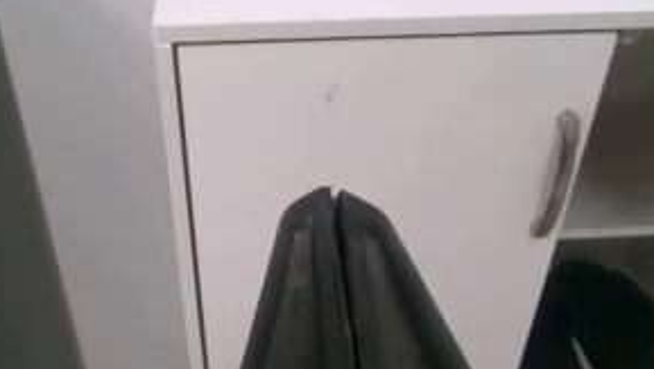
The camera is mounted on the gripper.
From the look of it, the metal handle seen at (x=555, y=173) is 0.45 meters from the camera.
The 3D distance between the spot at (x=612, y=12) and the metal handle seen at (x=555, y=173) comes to 0.10 meters.
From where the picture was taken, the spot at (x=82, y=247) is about 0.79 meters away.
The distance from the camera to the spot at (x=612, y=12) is 0.40 meters.
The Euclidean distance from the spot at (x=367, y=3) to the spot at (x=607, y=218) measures 0.30 meters.
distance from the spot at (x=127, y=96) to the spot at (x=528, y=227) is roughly 0.39 meters
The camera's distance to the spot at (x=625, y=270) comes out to 0.86 meters.
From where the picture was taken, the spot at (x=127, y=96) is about 0.70 meters away.
